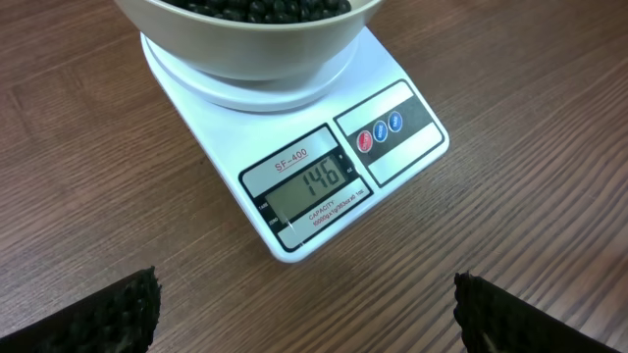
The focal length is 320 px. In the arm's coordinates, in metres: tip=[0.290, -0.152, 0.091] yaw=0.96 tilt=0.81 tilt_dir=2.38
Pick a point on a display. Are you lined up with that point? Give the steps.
Display: pixel (310, 185)
Spot straight below the gripper: (285, 290)
Error right in the image ~ 0.012 m
Error up in the image ~ 0.061 m
Image right, in the arm's axes = (cos(yaw), sin(yaw)) = (cos(0.96), sin(0.96)) = (0.574, 0.819)
Image up, in the arm's axes = (-sin(yaw), cos(yaw)) = (-0.819, 0.574)
Move = error right * image right + error up * image up = 0.012 * (0.574, 0.819) + 0.061 * (-0.819, 0.574) = (-0.043, 0.045) m
New position = tip + move = (0.290, -0.152) + (-0.043, 0.045) = (0.247, -0.107) m
Length of the move = sqrt((-0.043)**2 + 0.045**2) = 0.062 m
Lined up (within 0.02 m)? 0.062 >= 0.02, so no
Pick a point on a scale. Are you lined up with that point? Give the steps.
Scale: pixel (317, 138)
Spot straight below the gripper: (285, 290)
Error right in the image ~ 0.015 m
Error up in the image ~ 0.092 m
Image right, in the arm's axes = (cos(yaw), sin(yaw)) = (cos(0.96), sin(0.96)) = (0.574, 0.819)
Image up, in the arm's axes = (-sin(yaw), cos(yaw)) = (-0.819, 0.574)
Move = error right * image right + error up * image up = 0.015 * (0.574, 0.819) + 0.092 * (-0.819, 0.574) = (-0.067, 0.065) m
New position = tip + move = (0.290, -0.152) + (-0.067, 0.065) = (0.223, -0.087) m
Length of the move = sqrt((-0.067)**2 + 0.065**2) = 0.093 m
Lined up (within 0.02 m)? 0.093 >= 0.02, so no
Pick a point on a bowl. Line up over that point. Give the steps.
Bowl: pixel (238, 50)
Spot straight below the gripper: (285, 290)
Error right in the image ~ -0.031 m
Error up in the image ~ 0.097 m
Image right, in the arm's axes = (cos(yaw), sin(yaw)) = (cos(0.96), sin(0.96)) = (0.574, 0.819)
Image up, in the arm's axes = (-sin(yaw), cos(yaw)) = (-0.819, 0.574)
Move = error right * image right + error up * image up = -0.031 * (0.574, 0.819) + 0.097 * (-0.819, 0.574) = (-0.097, 0.030) m
New position = tip + move = (0.290, -0.152) + (-0.097, 0.030) = (0.193, -0.122) m
Length of the move = sqrt((-0.097)**2 + 0.030**2) = 0.102 m
Lined up already (within 0.02 m)? 0.102 >= 0.02, so no
